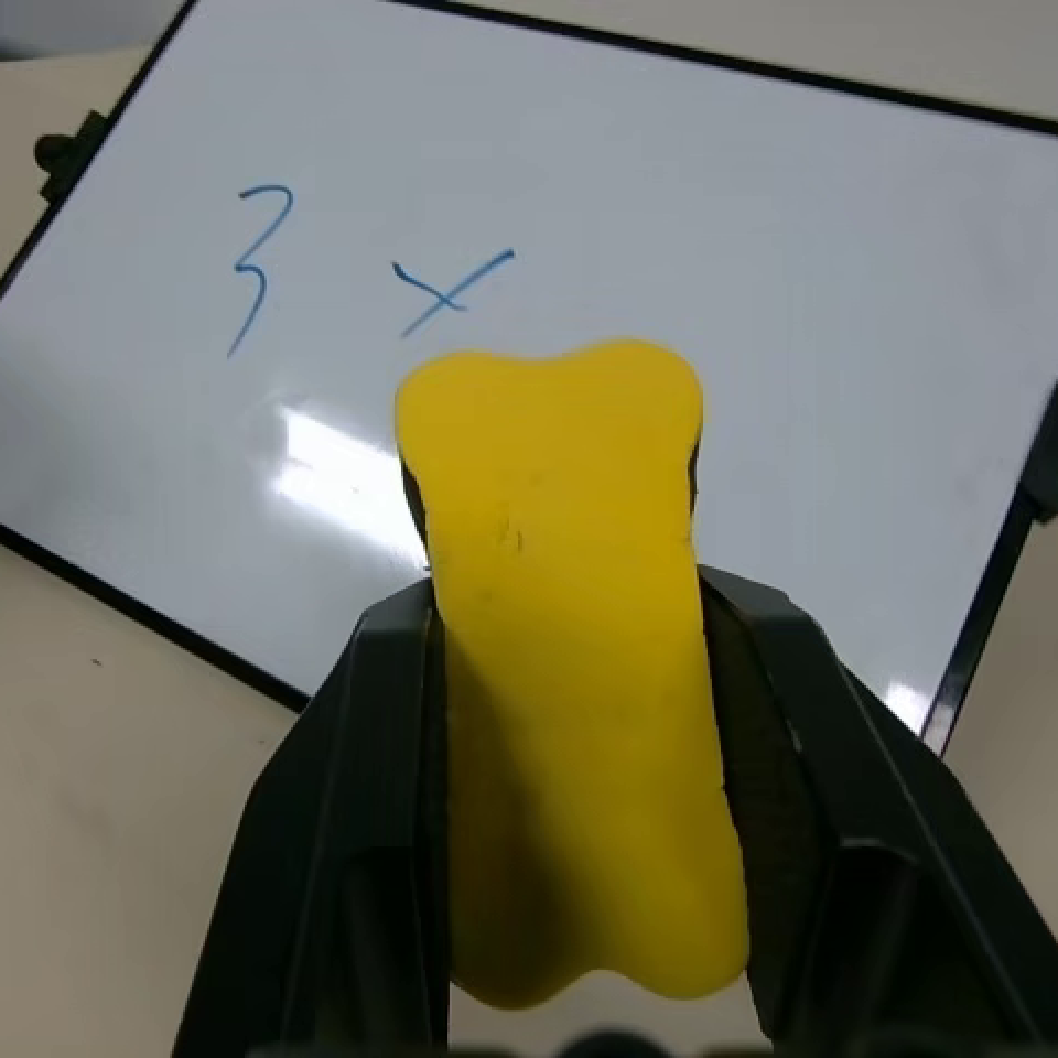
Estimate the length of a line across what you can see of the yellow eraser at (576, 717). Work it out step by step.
Actual size ≈ 6.2 cm
Opposite edges: (544, 361), (599, 969)
Apparent size = √((599 - 544)² + (969 - 361)²) = 610 px
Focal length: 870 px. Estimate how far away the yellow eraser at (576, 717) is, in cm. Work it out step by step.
Depth = focal length · actual size / apparent size = 870 · 6.2 / 610 = 8.8 cm
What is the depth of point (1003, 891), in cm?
6.0
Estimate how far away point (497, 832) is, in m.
0.082
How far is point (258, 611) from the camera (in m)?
0.215
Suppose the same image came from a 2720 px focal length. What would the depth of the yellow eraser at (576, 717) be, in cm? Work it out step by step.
Depth = focal length · actual size / apparent size = 2720 · 6.2 / 610 = 27.6 cm
